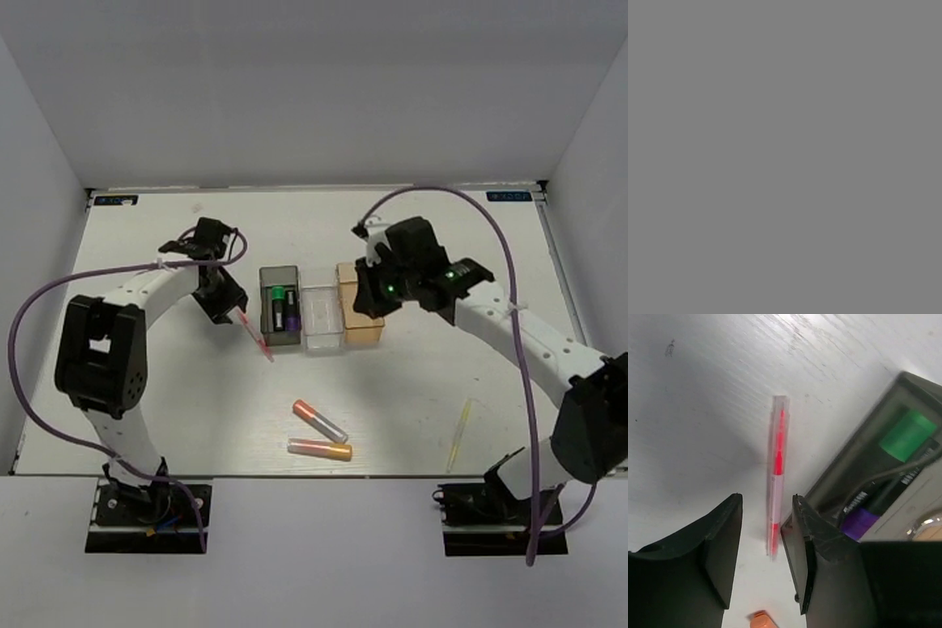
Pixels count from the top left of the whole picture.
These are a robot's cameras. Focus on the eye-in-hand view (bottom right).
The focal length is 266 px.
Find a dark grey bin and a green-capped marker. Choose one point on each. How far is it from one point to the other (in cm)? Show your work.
Dark grey bin: pixel (855, 448), depth ≈ 19.2 cm
Green-capped marker: pixel (908, 434), depth ≈ 17.9 cm
Gap across the image ≈ 3.4 cm
Depth gap = 19.2 - 17.9 = 1.3 cm
Straight-line distance = √(gap across the image² + depth gap²) = √(3.4² + 1.3²) = 3.6 cm
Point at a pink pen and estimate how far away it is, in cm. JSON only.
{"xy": [778, 469], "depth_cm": 18.6}
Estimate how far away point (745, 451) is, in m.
0.176
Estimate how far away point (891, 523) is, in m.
0.263
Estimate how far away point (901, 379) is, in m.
0.168
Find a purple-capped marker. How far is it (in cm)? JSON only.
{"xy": [860, 521], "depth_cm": 21.8}
